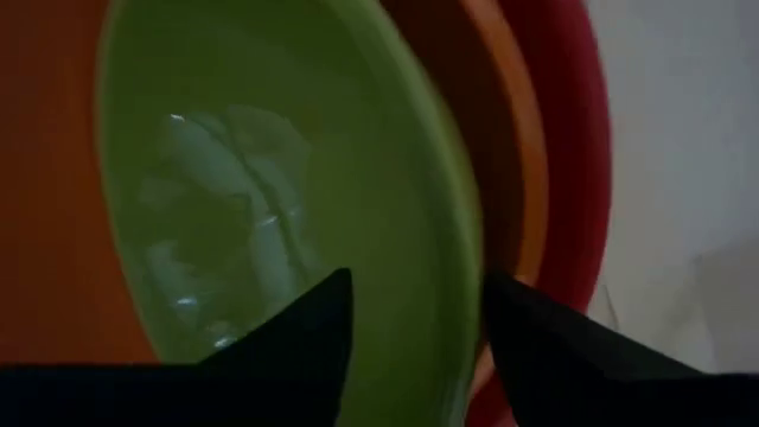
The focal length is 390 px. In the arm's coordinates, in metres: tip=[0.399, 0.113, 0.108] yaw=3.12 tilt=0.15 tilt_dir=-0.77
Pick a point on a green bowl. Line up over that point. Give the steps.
Green bowl: pixel (286, 173)
Spot straight below the gripper: (419, 277)
Offset right in the picture ~ -0.049 m
Offset up in the picture ~ 0.025 m
Picture right, in the arm's axes = (cos(yaw), sin(yaw)) = (cos(3.12), sin(3.12)) = (-1.000, 0.022)
Picture up, in the arm's axes = (-sin(yaw), cos(yaw)) = (-0.022, -1.000)
Move = offset right * picture right + offset up * picture up = -0.049 * (-1.000, 0.022) + 0.025 * (-0.022, -1.000) = (0.048, -0.026) m
Target = tip + move = (0.399, 0.113) + (0.048, -0.026) = (0.447, 0.087) m
Distance to move = sqrt(0.048**2 + (-0.026)**2) = 0.055 m
Lined up before moving (within 0.02 m)? 0.055 >= 0.02, so no
